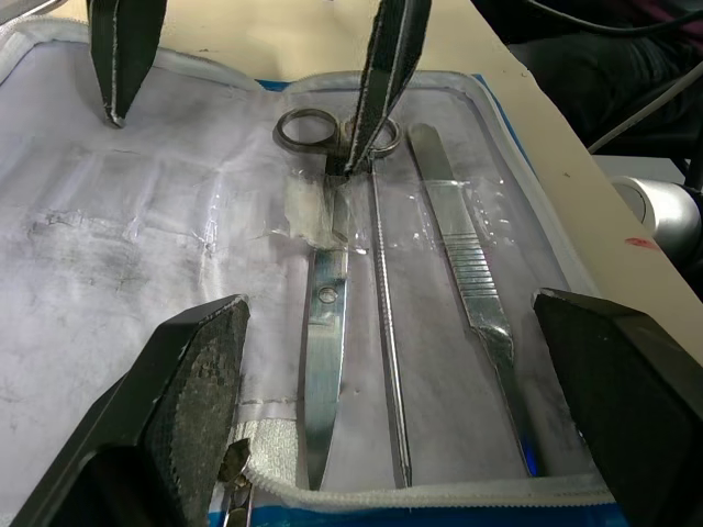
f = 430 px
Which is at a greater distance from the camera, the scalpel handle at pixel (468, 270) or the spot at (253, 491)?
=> the scalpel handle at pixel (468, 270)
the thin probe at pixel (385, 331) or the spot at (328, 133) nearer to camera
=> the thin probe at pixel (385, 331)
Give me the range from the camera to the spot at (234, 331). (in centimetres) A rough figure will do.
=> approximately 9cm
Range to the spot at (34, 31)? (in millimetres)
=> approximately 147mm
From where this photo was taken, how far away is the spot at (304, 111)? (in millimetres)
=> approximately 158mm
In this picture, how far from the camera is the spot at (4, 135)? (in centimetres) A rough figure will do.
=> approximately 12cm
